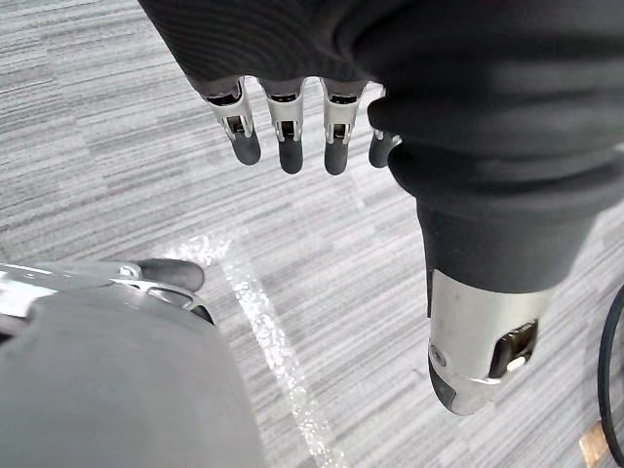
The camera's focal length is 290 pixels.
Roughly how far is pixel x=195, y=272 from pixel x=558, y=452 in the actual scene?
It comes to 1044 mm.
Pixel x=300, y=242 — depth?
Its depth is about 600 mm.
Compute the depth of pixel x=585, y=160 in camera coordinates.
Pixel x=585, y=160 sits about 53 mm away.
